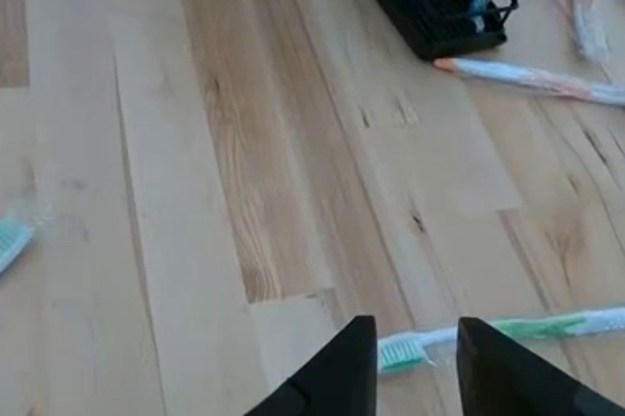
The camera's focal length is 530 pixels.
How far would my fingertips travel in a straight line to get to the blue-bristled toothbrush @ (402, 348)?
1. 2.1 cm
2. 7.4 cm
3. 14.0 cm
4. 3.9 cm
3.
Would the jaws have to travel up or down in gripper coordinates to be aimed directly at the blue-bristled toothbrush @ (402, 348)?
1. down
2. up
1.
